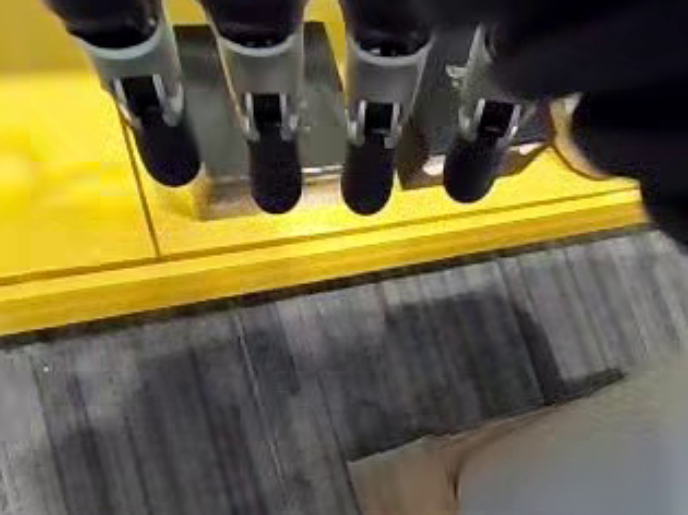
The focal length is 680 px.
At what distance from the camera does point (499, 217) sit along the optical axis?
548 mm

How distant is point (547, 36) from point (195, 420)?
0.553 metres

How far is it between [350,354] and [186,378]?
153 mm

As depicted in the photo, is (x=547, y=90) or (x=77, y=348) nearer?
(x=547, y=90)

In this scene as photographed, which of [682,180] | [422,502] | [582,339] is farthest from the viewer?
[582,339]

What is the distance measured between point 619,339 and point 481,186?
0.616m

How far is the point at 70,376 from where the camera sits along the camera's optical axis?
0.565 meters

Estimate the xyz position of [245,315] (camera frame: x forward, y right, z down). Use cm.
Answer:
(62.2, -9.0, 5.3)

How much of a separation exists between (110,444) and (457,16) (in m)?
0.553

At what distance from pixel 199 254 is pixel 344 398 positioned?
0.739ft

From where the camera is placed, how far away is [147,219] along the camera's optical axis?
449 mm

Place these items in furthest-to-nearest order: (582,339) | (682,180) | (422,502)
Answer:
(582,339), (422,502), (682,180)

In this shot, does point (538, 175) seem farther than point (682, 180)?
Yes

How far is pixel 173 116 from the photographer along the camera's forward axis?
0.521 ft

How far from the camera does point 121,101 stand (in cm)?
15.1

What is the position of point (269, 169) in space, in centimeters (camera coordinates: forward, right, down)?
(17.7, -1.9, -2.2)

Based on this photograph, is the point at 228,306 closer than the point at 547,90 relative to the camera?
No

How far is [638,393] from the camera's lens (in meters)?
0.288

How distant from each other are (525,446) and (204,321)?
1.101 feet

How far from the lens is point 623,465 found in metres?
0.298

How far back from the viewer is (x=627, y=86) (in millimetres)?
70

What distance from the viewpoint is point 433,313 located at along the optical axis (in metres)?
0.678

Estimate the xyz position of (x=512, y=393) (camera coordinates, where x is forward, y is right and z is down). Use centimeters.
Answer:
(67.5, 16.8, 13.7)
